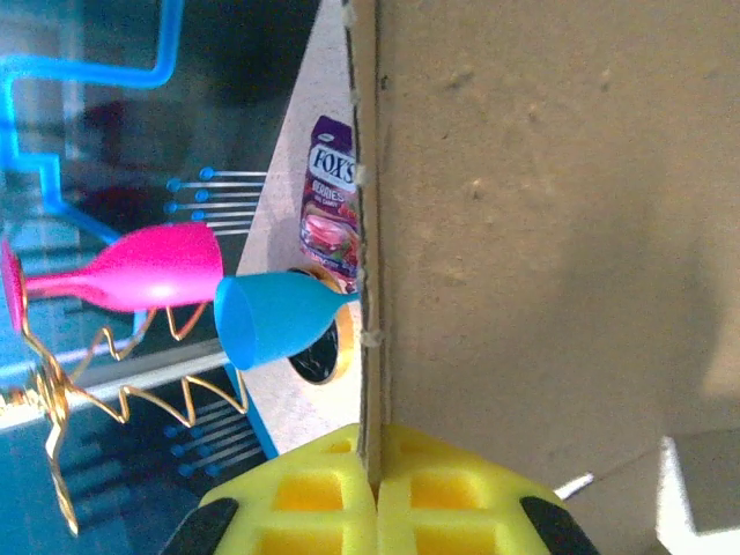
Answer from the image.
the blue cup at pixel (283,325) camera distance: 37.3 centimetres.
the point at (639,91) camera distance: 13.4 centimetres.
the purple packet at pixel (330,201) camera distance: 47.3 centimetres.
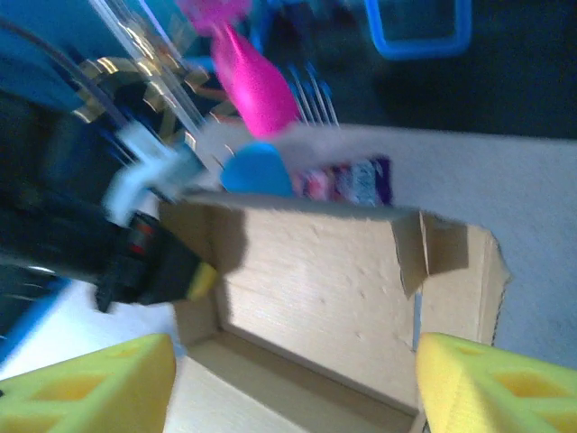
the blue disc at pixel (258,170) camera distance: 45.2 centimetres.
the purple snack packet at pixel (347,180) camera distance: 55.4 centimetres.
the point at (109,331) camera distance: 60.5 centimetres.
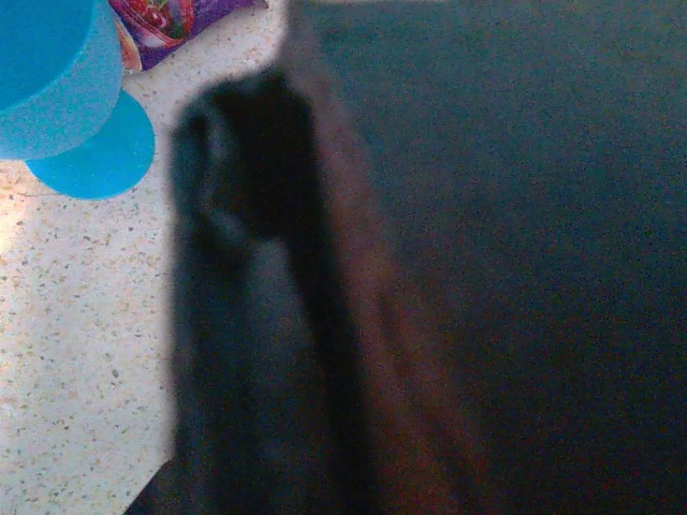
the point at (46,433) camera distance: 25.1 centimetres.
the point at (104,194) camera distance: 25.8 centimetres.
the point at (107,398) camera distance: 26.1 centimetres.
